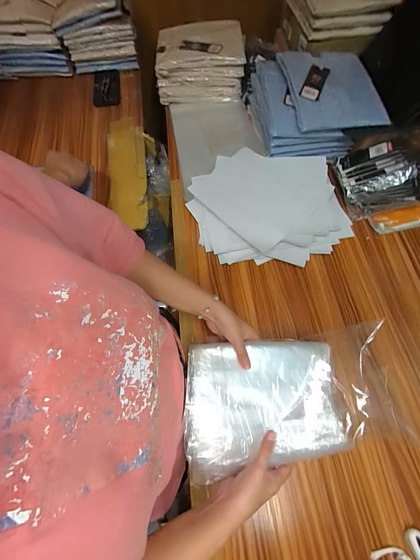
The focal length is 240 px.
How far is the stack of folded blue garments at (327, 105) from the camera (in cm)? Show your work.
Edges: (248, 107), (385, 108)
Real span ≈ 34.9 cm
Span in pixels = √((385 - 248)² + (108 - 107)²) = 137 px
Distance from the camera = focal length · real span / span in pixels = 240 · 34.9 / 137 = 61.1 cm
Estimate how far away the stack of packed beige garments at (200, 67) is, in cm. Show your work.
Edges: (155, 62), (245, 62)
Real span ≈ 27.6 cm
Span in pixels = 245 - 155 = 90 px
Distance from the camera = focal length · real span / span in pixels = 240 · 27.6 / 90 = 73.6 cm
